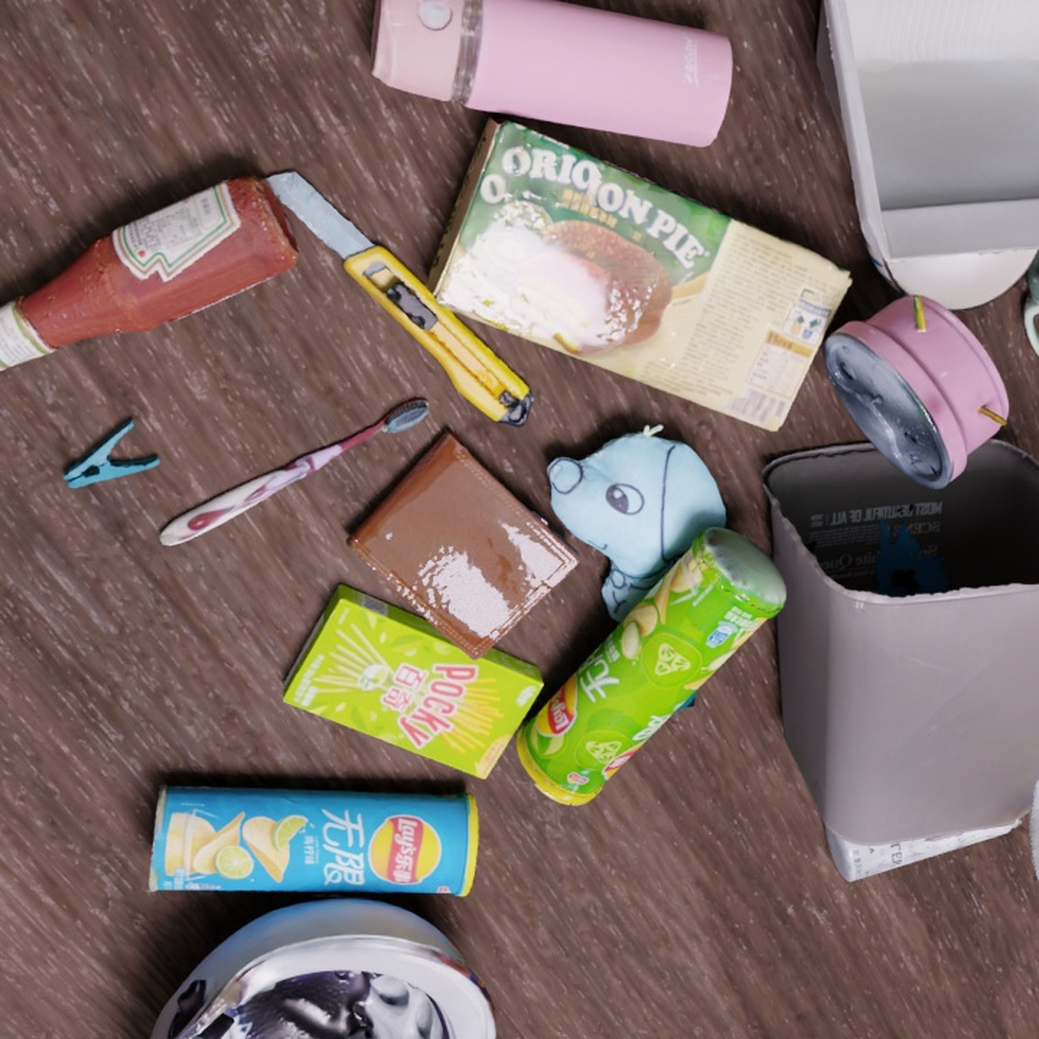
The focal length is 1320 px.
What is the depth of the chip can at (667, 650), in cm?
88.5
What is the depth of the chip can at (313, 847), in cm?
90.5
